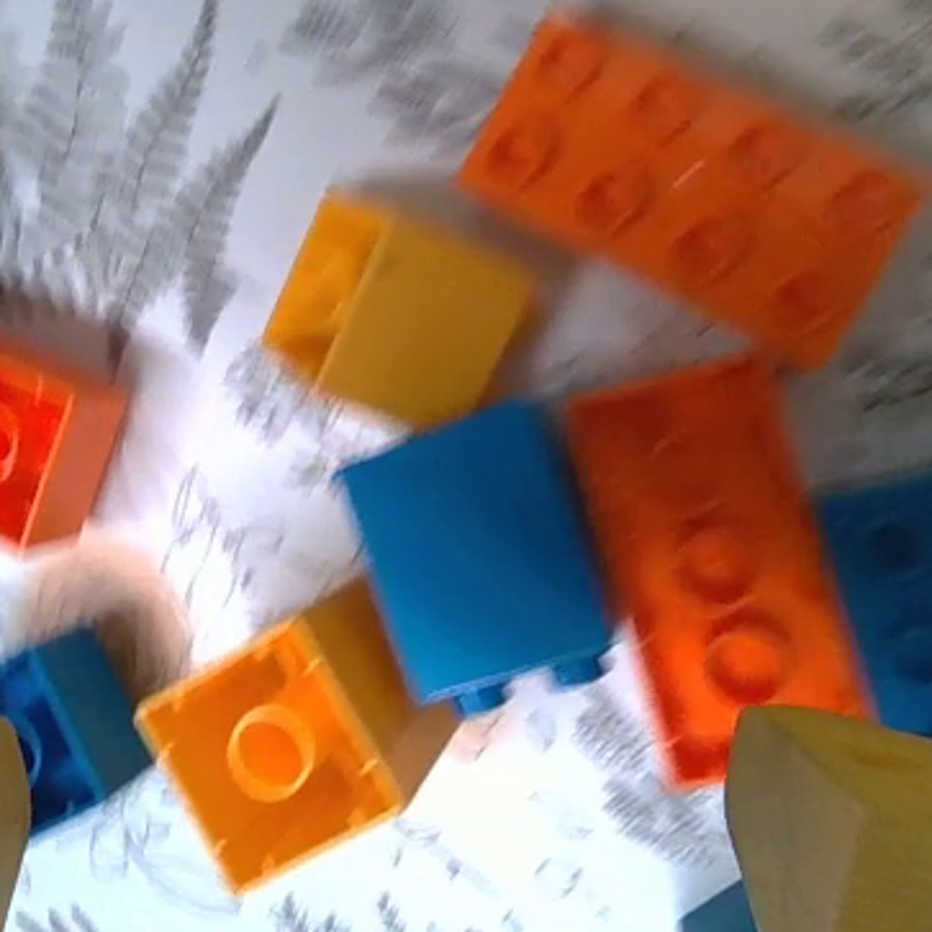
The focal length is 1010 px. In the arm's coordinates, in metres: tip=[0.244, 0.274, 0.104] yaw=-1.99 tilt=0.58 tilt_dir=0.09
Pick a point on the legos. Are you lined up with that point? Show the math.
Legos: pixel (691, 186)
Spot straight below the gripper: (489, 638)
Error right in the image ~ 0.030 m
Error up in the image ~ 0.067 m
Image right, in the arm's axes = (cos(yaw), sin(yaw)) = (cos(-1.99), sin(-1.99)) = (-0.407, -0.913)
Image up, in the arm's axes = (-sin(yaw), cos(yaw)) = (0.913, -0.407)
Move = error right * image right + error up * image up = 0.030 * (-0.407, -0.913) + 0.067 * (0.913, -0.407) = (0.049, -0.055) m
New position = tip + move = (0.244, 0.274) + (0.049, -0.055) = (0.293, 0.219) m
Distance to move = sqrt(0.049**2 + (-0.055)**2) = 0.074 m
Lined up (within 0.02 m)? 0.074 >= 0.02, so no
